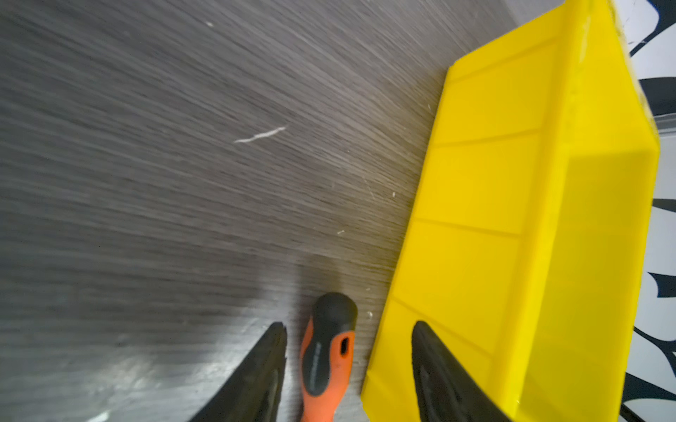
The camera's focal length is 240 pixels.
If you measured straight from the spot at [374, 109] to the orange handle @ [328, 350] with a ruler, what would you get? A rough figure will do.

12 cm.

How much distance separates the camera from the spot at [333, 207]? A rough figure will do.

13 cm.

